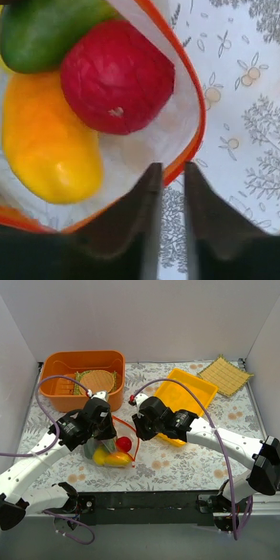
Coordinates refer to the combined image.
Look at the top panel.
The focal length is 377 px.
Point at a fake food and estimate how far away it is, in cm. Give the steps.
Pixel: (116, 75)
Endpoints: (78, 43), (153, 118)
Apparent size = √((153 - 78)² + (118 - 43)²) = 106 px
True size ≈ 5.8 cm
Distance = focal length × true size / apparent size = 377 × 5.8 / 106 = 20.6 cm
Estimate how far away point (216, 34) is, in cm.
30.0
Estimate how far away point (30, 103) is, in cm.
22.7
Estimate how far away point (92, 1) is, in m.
0.21
